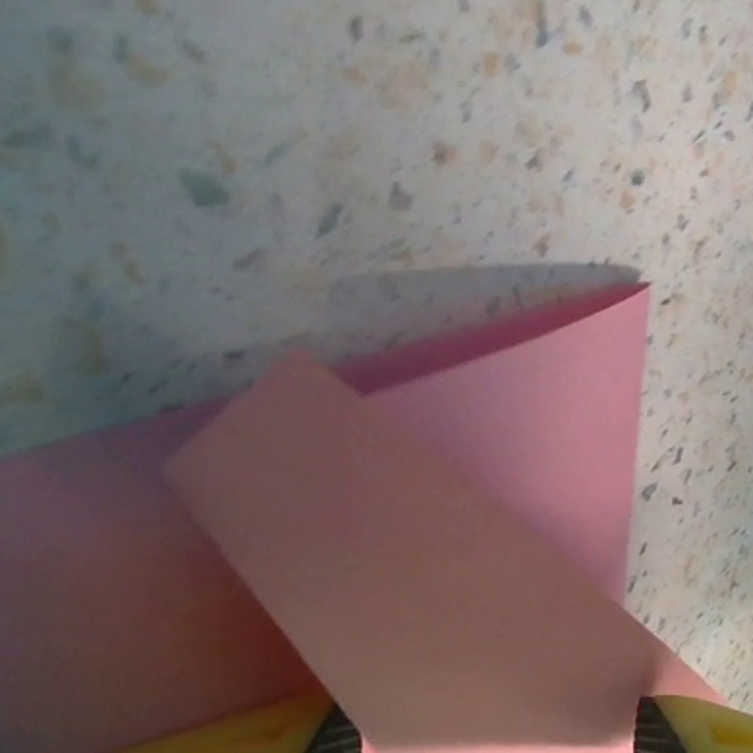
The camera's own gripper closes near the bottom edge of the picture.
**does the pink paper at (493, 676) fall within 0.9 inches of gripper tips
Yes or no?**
Yes

